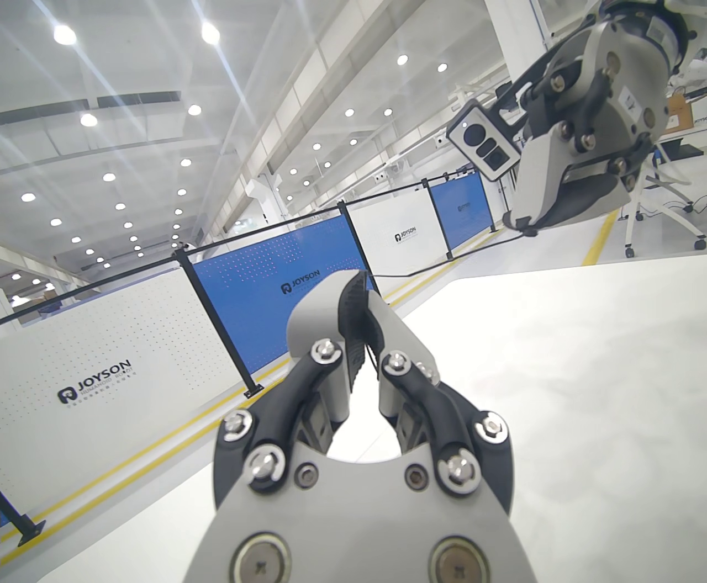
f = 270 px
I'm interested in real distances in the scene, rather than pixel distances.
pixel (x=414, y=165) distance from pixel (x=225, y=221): 429 centimetres
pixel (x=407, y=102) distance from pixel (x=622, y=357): 592 centimetres
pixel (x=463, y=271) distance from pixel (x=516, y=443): 294 centimetres
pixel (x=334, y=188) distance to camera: 581 centimetres
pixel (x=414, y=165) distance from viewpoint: 540 centimetres
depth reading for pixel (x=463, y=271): 298 centimetres
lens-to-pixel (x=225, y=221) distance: 586 centimetres
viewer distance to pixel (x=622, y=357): 28 centimetres
